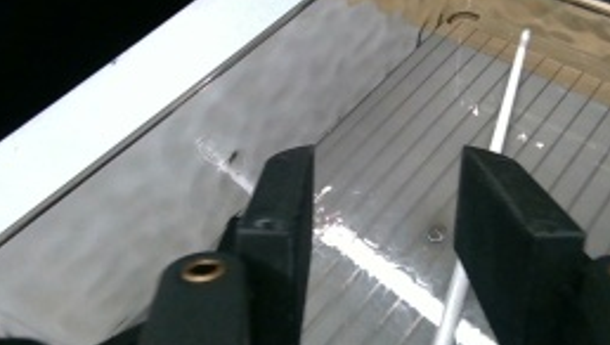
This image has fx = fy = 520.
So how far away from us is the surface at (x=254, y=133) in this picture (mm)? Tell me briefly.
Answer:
From the viewpoint of this photo, the surface at (x=254, y=133) is 216 mm away.
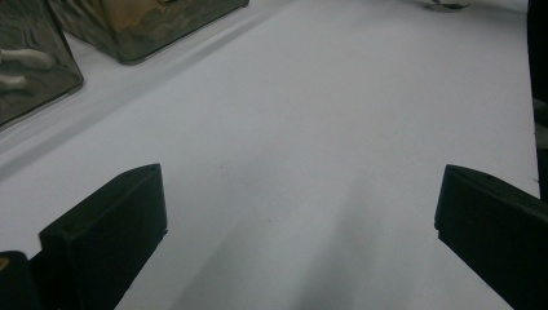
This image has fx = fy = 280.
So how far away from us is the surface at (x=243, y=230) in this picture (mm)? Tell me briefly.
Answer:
From the viewpoint of this photo, the surface at (x=243, y=230) is 131 mm away.
